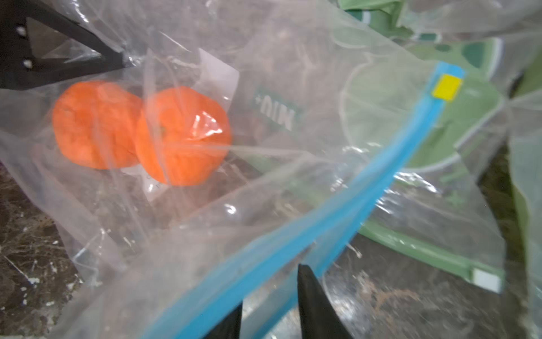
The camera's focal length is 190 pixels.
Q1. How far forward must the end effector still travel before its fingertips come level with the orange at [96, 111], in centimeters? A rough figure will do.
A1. About 8 cm.

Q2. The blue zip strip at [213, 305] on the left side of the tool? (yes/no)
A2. Yes.

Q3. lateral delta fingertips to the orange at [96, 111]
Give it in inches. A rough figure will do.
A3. Left 5 in.

